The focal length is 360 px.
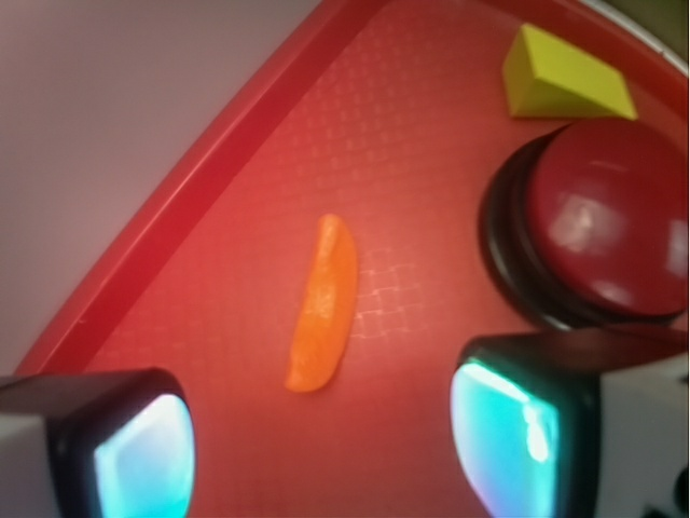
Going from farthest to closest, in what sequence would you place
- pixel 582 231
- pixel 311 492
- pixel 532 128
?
1. pixel 532 128
2. pixel 311 492
3. pixel 582 231

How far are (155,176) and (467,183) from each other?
14.7cm

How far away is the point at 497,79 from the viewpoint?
16.6 cm

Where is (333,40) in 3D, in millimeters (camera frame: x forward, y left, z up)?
(175, -3, 113)

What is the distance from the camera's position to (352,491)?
132mm

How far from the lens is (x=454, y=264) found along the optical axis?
0.15 metres

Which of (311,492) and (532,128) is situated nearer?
(311,492)

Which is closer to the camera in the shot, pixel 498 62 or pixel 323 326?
pixel 323 326

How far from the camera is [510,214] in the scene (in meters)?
0.13

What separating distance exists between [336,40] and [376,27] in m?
0.02

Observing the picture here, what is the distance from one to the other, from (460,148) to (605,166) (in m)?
0.06

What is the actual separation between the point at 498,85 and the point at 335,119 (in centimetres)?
8.0

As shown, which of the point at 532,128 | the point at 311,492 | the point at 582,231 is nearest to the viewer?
the point at 582,231

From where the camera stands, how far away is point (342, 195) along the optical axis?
0.522 feet

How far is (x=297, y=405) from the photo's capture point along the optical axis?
14.1cm

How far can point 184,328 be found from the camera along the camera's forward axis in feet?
0.50

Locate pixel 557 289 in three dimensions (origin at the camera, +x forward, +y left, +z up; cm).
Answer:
(11.6, -7.7, -0.9)

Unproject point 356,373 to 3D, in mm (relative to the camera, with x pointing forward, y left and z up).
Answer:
(141, -11, -44)

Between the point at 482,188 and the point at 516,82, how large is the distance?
51mm

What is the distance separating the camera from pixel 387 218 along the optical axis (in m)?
0.15

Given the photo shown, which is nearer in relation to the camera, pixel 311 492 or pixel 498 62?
pixel 311 492

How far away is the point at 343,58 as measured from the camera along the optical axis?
6.97 inches

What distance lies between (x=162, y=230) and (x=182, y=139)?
0.169 ft
